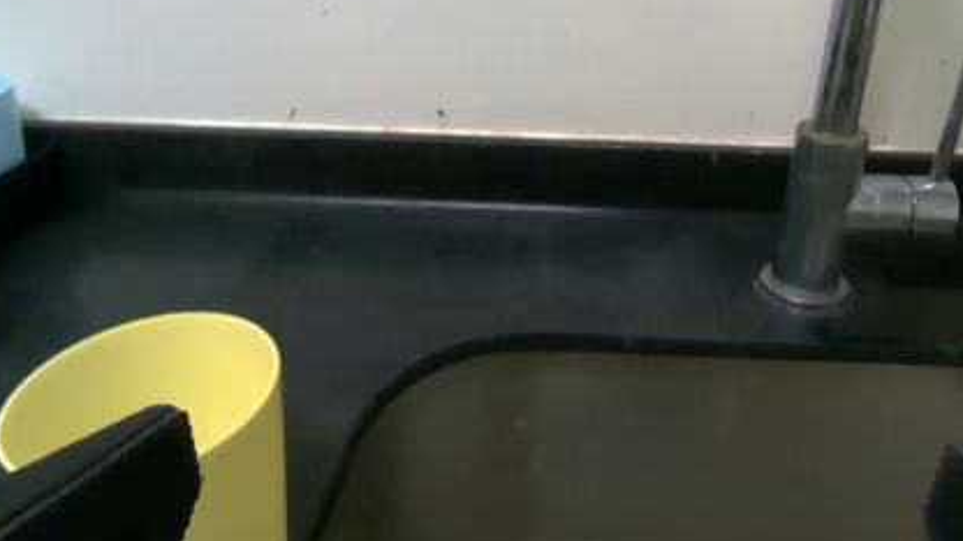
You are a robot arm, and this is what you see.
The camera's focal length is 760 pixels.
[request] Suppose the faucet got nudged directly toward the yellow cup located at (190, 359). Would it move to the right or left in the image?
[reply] Left
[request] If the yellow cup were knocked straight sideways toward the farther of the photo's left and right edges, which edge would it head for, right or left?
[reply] Right
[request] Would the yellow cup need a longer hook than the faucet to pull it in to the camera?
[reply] No
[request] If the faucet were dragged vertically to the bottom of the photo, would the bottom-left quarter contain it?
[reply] No
